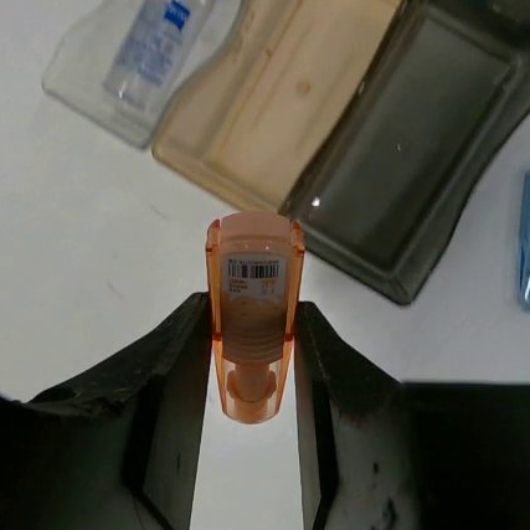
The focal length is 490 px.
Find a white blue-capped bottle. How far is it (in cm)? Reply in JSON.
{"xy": [170, 17], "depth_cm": 29.0}
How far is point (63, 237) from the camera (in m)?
0.348
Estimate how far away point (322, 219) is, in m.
0.307
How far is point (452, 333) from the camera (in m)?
0.299
